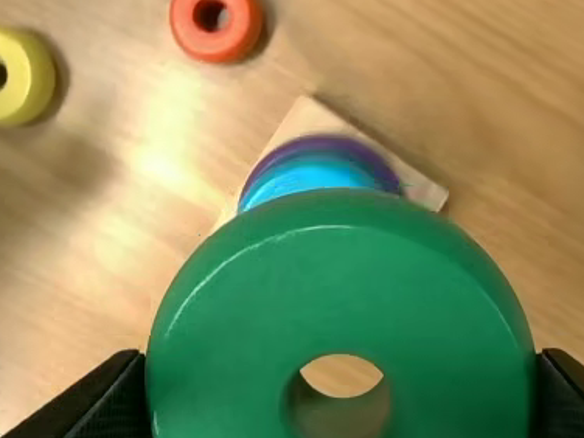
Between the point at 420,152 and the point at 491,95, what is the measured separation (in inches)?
1.74

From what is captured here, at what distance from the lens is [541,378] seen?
0.088 metres

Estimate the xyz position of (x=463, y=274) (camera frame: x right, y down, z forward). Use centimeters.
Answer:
(2.3, 0.7, 8.0)

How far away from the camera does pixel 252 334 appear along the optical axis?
0.275ft

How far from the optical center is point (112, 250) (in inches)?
12.77

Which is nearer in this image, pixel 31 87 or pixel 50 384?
pixel 31 87

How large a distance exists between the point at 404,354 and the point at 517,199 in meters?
0.229

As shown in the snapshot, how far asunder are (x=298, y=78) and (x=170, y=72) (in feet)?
0.213

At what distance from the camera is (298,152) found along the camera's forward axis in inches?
9.77

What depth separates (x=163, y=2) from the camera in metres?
0.296

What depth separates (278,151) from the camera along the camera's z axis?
265 mm

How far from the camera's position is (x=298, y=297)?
0.082 meters

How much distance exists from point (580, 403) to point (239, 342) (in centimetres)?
4.4

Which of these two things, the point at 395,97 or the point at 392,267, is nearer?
the point at 392,267

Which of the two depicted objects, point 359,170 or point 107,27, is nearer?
point 359,170

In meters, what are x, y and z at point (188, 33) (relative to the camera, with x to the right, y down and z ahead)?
(-0.048, -0.086, 0.277)

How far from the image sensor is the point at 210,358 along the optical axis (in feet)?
0.279

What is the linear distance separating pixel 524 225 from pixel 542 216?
1.0cm

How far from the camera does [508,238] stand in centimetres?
29.4

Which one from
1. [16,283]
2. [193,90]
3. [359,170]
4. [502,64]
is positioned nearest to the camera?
[359,170]

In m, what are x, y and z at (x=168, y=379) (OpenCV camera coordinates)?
(-0.017, 0.022, 0.086)

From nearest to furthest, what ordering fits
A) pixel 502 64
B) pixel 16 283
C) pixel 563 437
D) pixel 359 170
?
pixel 563 437 → pixel 359 170 → pixel 502 64 → pixel 16 283

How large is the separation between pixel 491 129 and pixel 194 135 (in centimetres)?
14.7
